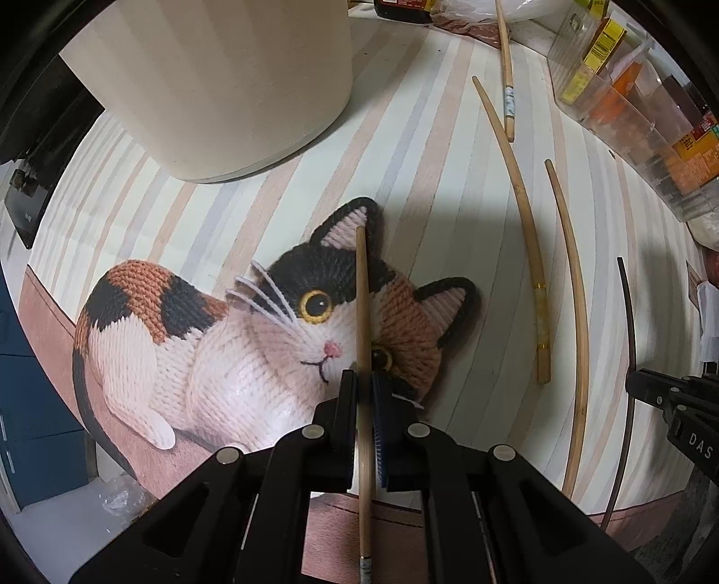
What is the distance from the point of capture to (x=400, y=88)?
6.12 inches

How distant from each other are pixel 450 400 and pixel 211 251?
15.1 centimetres

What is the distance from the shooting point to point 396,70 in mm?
159

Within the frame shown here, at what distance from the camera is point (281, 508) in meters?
0.045

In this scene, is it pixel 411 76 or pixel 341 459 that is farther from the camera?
pixel 411 76

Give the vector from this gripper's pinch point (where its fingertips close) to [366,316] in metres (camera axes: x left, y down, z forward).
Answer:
(-0.003, -0.030, 0.000)

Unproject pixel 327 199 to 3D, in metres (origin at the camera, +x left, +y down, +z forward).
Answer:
(0.018, -0.057, 0.141)

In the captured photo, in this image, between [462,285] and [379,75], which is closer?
[462,285]

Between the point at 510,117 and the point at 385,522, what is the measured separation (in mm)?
275

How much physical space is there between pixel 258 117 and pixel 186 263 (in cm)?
9.1

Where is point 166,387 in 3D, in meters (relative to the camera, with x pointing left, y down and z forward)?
(0.115, 0.048, 0.127)

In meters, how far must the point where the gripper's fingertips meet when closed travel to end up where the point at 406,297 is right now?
0.045

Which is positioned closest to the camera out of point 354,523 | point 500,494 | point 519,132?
point 500,494

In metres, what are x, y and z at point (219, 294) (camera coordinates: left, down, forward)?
(0.076, -0.006, 0.134)

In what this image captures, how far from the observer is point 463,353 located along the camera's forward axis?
0.129 meters

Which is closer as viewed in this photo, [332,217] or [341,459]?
[341,459]

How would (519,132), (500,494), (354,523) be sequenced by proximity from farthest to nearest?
1. (519,132)
2. (354,523)
3. (500,494)

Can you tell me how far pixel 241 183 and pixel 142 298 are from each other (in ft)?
0.318

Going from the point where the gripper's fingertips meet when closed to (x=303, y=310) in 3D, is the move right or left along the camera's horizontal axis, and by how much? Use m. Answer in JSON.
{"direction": "left", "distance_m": 0.028}

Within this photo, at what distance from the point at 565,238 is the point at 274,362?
18.9cm

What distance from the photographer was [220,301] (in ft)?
0.438

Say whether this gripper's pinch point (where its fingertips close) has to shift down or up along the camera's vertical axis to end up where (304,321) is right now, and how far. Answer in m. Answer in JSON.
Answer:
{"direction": "up", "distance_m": 0.027}

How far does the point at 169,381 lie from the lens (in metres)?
0.127

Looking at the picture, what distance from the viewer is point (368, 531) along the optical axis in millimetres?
112

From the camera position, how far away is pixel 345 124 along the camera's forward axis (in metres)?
0.149

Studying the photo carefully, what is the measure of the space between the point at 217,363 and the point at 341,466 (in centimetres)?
9.7

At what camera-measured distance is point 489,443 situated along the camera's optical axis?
12.1 centimetres
